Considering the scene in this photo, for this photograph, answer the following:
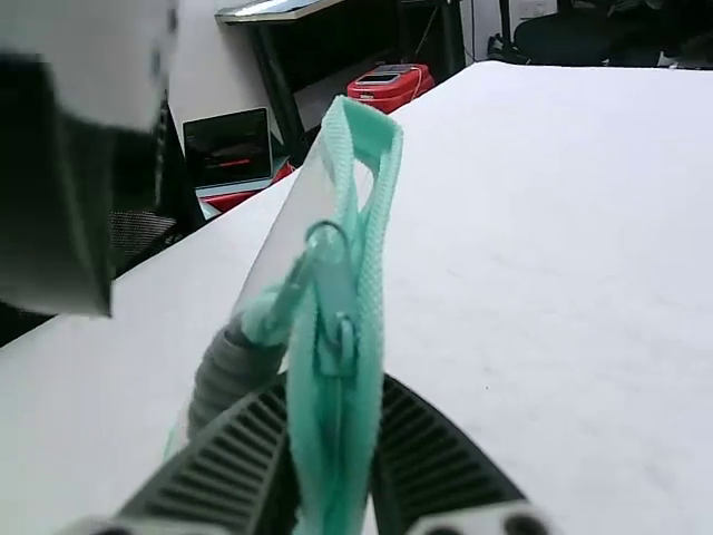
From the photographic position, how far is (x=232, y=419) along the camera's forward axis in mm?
96

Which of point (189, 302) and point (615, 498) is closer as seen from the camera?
point (615, 498)

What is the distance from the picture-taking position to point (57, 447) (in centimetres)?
32.2

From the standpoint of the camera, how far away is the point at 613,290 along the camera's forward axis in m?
0.279

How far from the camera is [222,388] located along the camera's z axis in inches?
4.52

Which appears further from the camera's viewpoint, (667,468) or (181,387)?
(181,387)

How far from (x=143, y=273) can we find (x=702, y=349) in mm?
417

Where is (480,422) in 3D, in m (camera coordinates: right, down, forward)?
(0.060, 0.073, 0.243)

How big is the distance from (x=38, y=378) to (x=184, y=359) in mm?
131

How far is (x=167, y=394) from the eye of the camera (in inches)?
12.90

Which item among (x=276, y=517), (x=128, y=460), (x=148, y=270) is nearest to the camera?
(x=276, y=517)

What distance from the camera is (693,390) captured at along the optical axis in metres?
0.222

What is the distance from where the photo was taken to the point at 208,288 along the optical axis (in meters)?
0.405

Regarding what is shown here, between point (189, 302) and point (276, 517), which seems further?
point (189, 302)

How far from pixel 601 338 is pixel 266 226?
290mm

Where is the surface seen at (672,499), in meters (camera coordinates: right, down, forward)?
(0.122, 0.088, 0.193)

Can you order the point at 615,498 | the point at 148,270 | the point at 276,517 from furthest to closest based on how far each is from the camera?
the point at 148,270, the point at 615,498, the point at 276,517

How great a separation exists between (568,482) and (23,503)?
30.1 cm

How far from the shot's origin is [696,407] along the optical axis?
0.710ft

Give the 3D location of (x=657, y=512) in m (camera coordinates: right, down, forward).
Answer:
(0.116, 0.092, 0.192)

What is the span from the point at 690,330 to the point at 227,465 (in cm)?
24.3

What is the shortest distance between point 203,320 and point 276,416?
29.2 cm

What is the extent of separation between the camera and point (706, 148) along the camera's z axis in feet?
1.131
